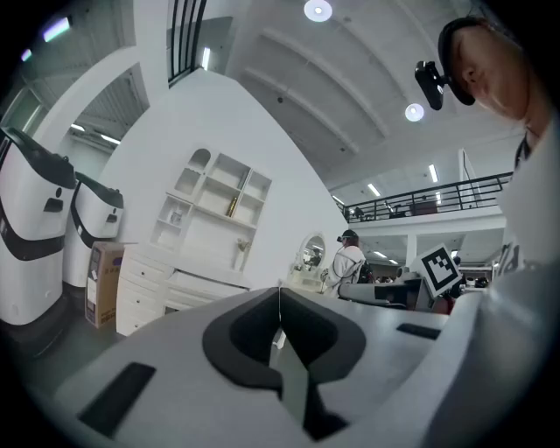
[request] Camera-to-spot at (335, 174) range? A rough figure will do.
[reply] I'd say 20 feet.
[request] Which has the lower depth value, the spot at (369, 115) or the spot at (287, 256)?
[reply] The spot at (287, 256).
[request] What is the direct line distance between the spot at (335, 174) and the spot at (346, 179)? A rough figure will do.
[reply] About 2 feet, straight-line.
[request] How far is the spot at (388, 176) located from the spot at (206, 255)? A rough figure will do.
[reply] Around 23 feet, point to point.
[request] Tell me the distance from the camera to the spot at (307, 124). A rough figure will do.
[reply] Approximately 15 feet.
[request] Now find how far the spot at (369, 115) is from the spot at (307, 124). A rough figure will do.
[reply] They're about 8 feet apart.
